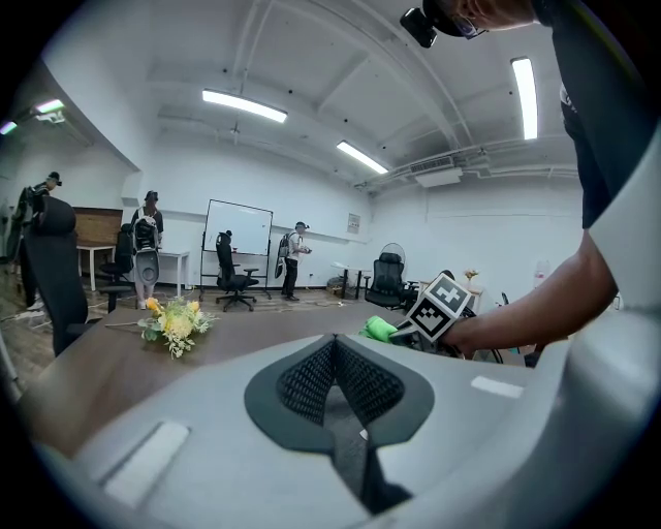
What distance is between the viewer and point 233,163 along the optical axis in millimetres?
2460

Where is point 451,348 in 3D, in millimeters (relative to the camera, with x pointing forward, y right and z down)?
(215, 213, 159)

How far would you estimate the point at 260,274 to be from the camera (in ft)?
9.797

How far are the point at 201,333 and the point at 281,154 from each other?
3652 mm

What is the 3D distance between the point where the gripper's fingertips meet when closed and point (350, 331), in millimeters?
473

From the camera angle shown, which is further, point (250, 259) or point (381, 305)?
point (250, 259)

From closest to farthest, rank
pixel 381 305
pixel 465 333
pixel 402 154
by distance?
pixel 465 333 → pixel 381 305 → pixel 402 154

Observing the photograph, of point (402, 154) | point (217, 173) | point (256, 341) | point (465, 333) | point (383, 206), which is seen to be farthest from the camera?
point (383, 206)

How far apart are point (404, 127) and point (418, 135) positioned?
0.320 meters

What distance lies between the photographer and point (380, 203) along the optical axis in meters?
4.277

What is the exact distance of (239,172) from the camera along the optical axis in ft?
8.362

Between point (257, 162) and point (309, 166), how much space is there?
1.191 m

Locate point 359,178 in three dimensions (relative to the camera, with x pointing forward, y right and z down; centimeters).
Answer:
(367.4, 69.6, -208.7)

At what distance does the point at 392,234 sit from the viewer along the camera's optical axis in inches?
153.18

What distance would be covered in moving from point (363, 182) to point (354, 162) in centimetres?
58.1

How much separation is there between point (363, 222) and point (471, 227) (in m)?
2.751

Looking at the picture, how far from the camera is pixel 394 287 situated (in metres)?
2.441

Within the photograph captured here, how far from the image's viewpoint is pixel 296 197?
10.765 ft

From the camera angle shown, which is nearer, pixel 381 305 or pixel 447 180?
pixel 381 305

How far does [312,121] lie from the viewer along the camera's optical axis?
2028mm

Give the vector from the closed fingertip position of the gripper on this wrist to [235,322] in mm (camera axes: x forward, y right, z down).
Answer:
(341, -332, 159)

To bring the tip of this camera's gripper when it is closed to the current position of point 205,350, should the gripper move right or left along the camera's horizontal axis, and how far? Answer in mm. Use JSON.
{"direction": "left", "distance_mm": 319}

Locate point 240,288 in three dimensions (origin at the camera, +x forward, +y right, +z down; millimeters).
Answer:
(2047, -1346, 423)

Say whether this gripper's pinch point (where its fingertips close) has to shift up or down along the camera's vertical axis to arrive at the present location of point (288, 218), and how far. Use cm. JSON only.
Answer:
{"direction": "up", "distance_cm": 95.1}

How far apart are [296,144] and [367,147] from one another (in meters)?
1.405

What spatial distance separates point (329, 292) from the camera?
12.069ft

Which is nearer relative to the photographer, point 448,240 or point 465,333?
point 465,333
